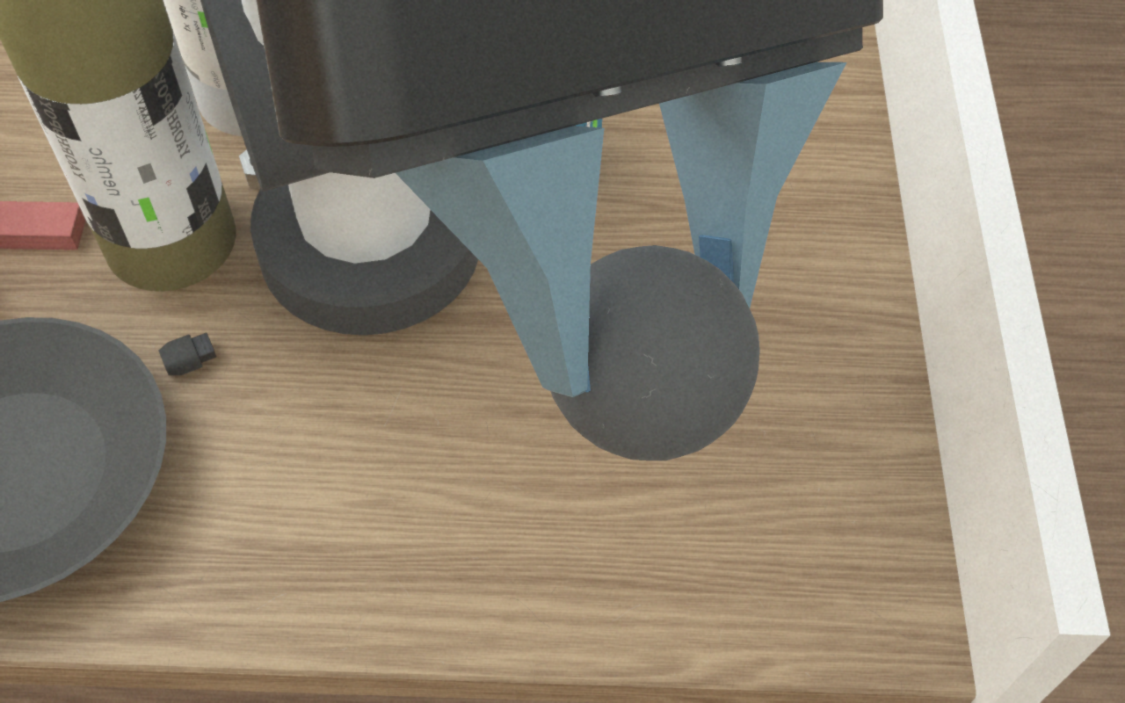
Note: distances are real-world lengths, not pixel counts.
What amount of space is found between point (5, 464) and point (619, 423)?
50.9 cm

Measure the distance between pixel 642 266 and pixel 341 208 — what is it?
0.43 m

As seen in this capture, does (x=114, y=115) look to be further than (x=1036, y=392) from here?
Yes

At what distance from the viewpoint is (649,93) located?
234 mm

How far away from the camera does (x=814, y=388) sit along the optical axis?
0.69 meters

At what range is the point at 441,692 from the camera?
61.7 cm

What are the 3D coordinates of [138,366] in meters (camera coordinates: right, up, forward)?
(-0.222, -0.008, 0.665)

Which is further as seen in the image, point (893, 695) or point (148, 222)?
point (148, 222)

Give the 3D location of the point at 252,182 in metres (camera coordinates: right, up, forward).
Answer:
(-0.185, 0.101, 0.757)

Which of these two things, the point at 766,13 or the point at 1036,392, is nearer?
the point at 766,13

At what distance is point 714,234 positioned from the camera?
0.879 ft

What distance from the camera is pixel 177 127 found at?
0.64m

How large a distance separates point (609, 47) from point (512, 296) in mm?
49

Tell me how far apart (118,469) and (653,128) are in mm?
376

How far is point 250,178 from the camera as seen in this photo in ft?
2.48

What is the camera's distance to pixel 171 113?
0.63 m

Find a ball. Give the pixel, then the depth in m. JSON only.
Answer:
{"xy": [663, 355], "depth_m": 0.238}

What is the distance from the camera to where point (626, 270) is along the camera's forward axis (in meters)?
0.25
